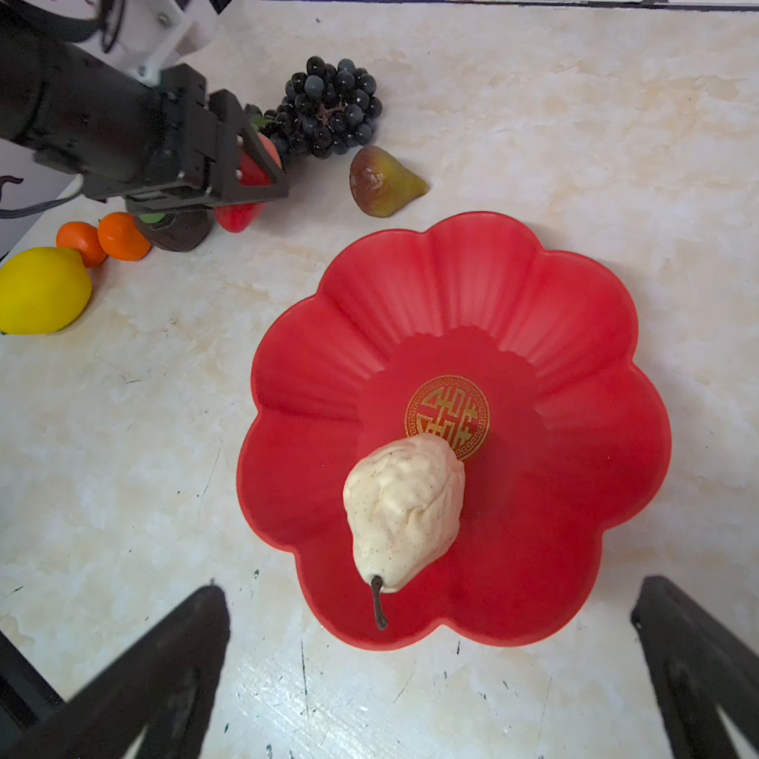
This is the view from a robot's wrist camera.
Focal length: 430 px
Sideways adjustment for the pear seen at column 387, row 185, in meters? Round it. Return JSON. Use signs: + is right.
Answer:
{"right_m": -0.04}
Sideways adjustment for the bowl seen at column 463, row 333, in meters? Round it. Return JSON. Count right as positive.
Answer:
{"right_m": 0.02}
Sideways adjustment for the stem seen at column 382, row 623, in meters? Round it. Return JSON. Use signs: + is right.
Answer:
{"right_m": -0.02}
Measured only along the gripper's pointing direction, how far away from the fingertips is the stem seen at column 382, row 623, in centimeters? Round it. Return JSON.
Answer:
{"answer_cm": 6}
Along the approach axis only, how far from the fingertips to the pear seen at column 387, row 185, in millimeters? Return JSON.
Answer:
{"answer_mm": 318}
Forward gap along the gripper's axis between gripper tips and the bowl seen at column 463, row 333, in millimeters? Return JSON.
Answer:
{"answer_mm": 236}
